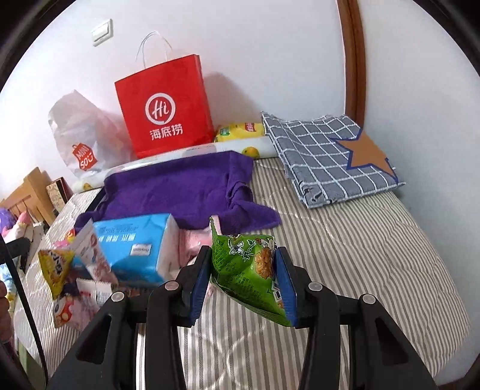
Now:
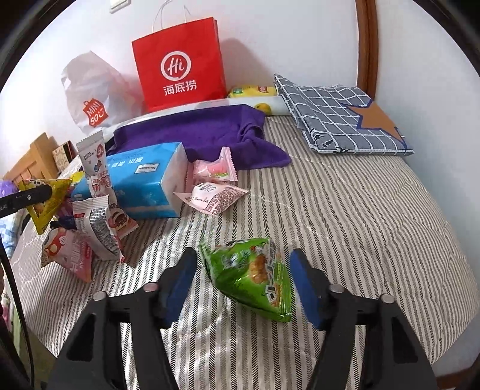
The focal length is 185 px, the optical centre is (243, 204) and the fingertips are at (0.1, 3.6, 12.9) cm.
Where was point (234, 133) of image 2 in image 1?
[222, 191]
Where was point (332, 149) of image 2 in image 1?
[321, 203]
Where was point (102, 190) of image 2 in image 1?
[102, 274]
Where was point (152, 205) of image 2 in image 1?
[151, 282]
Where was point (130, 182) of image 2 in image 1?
[126, 265]
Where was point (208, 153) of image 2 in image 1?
[198, 218]
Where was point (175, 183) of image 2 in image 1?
[170, 260]
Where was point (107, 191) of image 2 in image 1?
[108, 276]
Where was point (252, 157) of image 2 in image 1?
[241, 222]
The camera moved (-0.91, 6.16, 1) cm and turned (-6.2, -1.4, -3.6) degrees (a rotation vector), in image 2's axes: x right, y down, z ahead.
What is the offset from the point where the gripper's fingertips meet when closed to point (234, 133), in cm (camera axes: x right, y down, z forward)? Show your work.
Match in image 1: (222, 191)
Lens distortion: too large to triangulate
Depth by eye ≈ 31.8 cm
Right of the camera ≈ -1.7 cm
Down from the camera ≈ -12.8 cm
Offset = (right, down, depth) - fingertips = (-1.7, -12.8, 31.8) - (0.1, 3.6, 12.9) = (-1.8, -16.4, 18.9) cm
Is that point where the fingertips would close? no
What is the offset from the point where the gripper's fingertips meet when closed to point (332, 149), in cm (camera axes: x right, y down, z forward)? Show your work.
Match in image 1: (321, 203)
Lens distortion: too large to triangulate
Depth by eye ≈ 25.5 cm
Right of the camera ≈ 13.8 cm
Down from the camera ≈ -8.4 cm
Offset = (right, down, depth) - fingertips = (13.8, -8.4, 25.5) - (0.1, 3.6, 12.9) = (13.7, -12.0, 12.6) cm
Is that point where the fingertips would close? no
